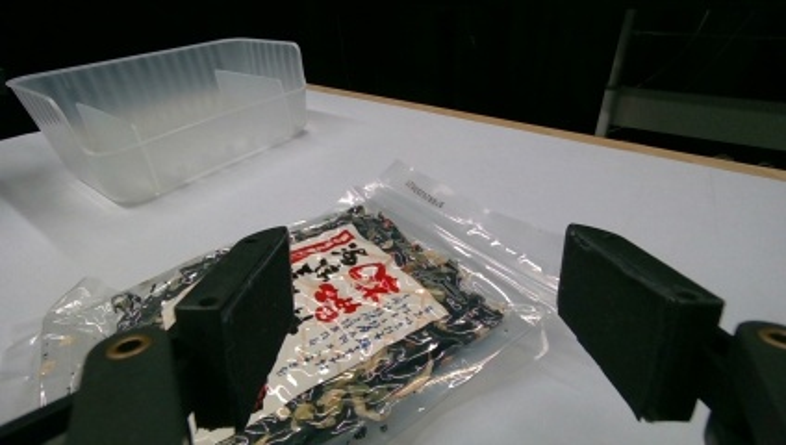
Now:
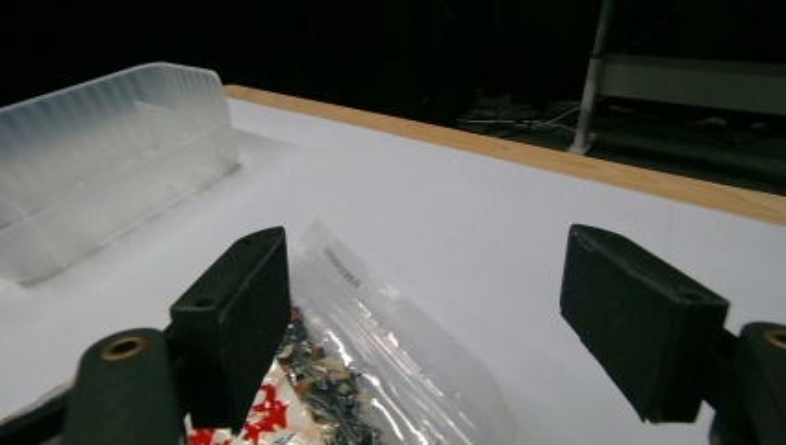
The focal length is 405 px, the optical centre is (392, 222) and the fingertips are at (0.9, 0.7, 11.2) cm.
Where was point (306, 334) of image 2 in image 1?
[402, 236]
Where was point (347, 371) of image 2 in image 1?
[448, 256]
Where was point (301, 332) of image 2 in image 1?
[397, 233]
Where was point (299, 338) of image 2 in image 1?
[397, 236]
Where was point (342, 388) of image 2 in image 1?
[445, 266]
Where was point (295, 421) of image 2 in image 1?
[407, 288]
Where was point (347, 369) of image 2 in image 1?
[448, 255]
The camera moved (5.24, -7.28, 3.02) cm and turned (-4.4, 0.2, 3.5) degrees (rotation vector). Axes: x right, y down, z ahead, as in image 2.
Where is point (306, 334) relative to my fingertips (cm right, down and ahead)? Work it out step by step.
Match in image 1: (402, 236)
Lens distortion: small
Corrected for the turn = (402, 236) rotated by (4.4, -0.2, -3.5) degrees = (400, 204)
Disparity in y = 204 - 334 = -130 px
Pixels from centre = 204 - 222 = -18 px
Depth = (focal length · move down - pixels from centre · move ahead) / disparity = (405 · (-7.28) - (-18) · 3.02) / (-130) = (-2948.4 - (-54.36)) / (-130) = -2894.04 / (-130) = 22.3 cm
Right of the camera = (x - centre x) · depth / focal length = (306 - 392) · 22.3 / 405 = -4.7 cm
Down from the camera = (y - centre y) · depth / focal length = (334 - 222) · 22.3 / 405 = 6.2 cm
From the fingertips = (right, down, depth) - fingertips = (-4.7, 6.2, 22.3) - (0.9, 0.7, 11.2) = (-5.6, 5.5, 11.1) cm
Between the fingers? no
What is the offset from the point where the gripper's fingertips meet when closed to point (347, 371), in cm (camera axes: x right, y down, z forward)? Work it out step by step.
Match in image 1: (448, 256)
Lens distortion: small
Corrected for the turn = (448, 256) rotated by (4.4, -0.2, -3.5) degrees = (447, 221)
Disparity in y = 221 - 371 = -150 px
Pixels from centre = 221 - 222 = -1 px
Depth = (focal length · move down - pixels from centre · move ahead) / disparity = (405 · (-7.28) - (-1) · 3.02) / (-150) = (-2948.4 - (-3.02)) / (-150) = -2945.38 / (-150) = 19.6 cm
Right of the camera = (x - centre x) · depth / focal length = (347 - 392) · 19.6 / 405 = -2.2 cm
Down from the camera = (y - centre y) · depth / focal length = (371 - 222) · 19.6 / 405 = 7.2 cm
From the fingertips = (right, down, depth) - fingertips = (-2.2, 7.2, 19.6) - (0.9, 0.7, 11.2) = (-3.1, 6.5, 8.4) cm
Between the fingers? no
